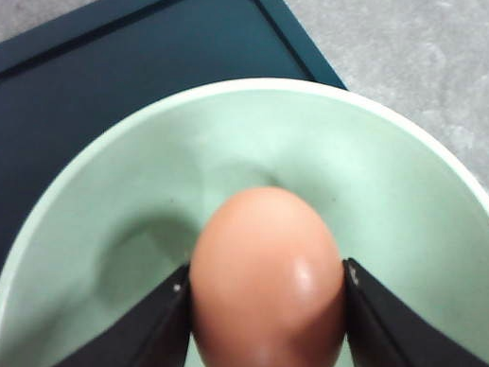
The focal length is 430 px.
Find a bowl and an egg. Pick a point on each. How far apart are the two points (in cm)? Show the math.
Bowl: at (122, 215), depth ≈ 13.4 cm
Egg: at (267, 271), depth ≈ 9.6 cm
Gap in the image plane ≈ 4.6 cm
Depth gap = 13.4 - 9.6 = 3.8 cm
Distance = √(gap in the image plane² + depth gap²) = √(4.6² + 3.8²) = 6.0 cm
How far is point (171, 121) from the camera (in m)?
0.12
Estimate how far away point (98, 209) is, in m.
0.12
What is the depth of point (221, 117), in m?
0.13
